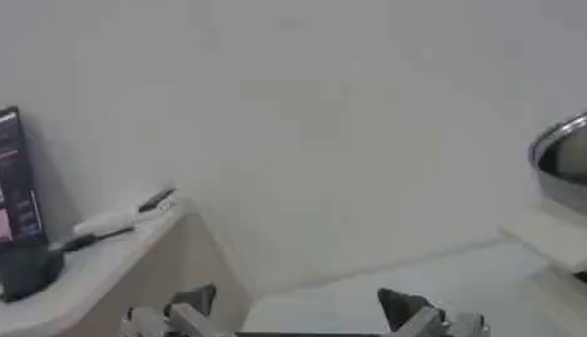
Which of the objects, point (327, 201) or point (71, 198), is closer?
point (327, 201)

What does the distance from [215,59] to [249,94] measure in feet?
0.248

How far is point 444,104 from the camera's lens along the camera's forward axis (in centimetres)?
62.9

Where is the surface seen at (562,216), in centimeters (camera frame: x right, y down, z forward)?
(18.5, 3.3, 29.1)

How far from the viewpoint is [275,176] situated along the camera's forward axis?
2.266 ft

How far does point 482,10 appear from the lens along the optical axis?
595 mm

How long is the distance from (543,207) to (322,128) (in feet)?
1.272

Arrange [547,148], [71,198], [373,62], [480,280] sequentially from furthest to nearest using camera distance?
[71,198], [373,62], [480,280], [547,148]

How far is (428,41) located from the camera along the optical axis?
61.3cm

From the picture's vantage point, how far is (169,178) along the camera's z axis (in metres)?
0.719

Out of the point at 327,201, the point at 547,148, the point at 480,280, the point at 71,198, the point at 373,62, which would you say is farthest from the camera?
the point at 71,198

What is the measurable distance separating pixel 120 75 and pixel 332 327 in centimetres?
52.6

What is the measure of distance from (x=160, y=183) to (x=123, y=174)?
0.238 feet

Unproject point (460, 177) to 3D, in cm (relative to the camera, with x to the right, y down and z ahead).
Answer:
(25.5, 1.4, 64.8)

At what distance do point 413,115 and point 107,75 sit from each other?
0.501 metres

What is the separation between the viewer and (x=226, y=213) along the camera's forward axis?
718 millimetres

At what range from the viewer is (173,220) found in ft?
2.132

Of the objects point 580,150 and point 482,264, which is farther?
point 482,264

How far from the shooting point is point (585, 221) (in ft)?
0.901

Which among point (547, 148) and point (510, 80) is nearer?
point (547, 148)

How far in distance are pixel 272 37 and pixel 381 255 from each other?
1.286ft

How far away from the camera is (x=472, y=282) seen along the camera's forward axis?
0.581 meters

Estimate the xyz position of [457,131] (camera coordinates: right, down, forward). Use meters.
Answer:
(0.245, -0.054, 0.635)
